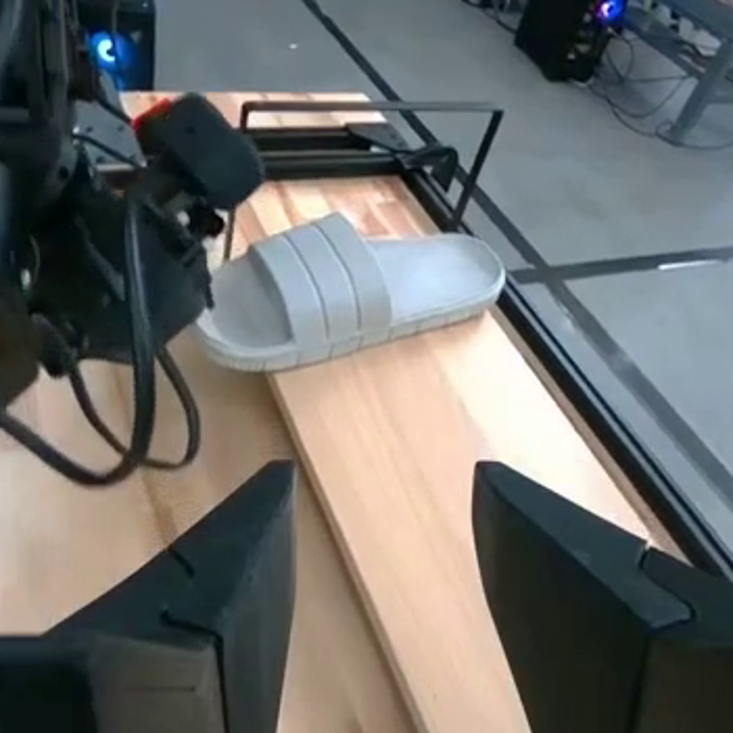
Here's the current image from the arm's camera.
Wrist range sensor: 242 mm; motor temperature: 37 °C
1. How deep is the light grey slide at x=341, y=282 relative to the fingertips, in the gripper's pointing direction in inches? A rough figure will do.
14
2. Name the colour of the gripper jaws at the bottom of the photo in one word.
Black
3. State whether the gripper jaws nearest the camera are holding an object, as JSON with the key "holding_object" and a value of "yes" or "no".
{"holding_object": "no"}
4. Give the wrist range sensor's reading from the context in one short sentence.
The wrist range sensor reads 242 mm.
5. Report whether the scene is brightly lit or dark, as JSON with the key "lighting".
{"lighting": "bright"}
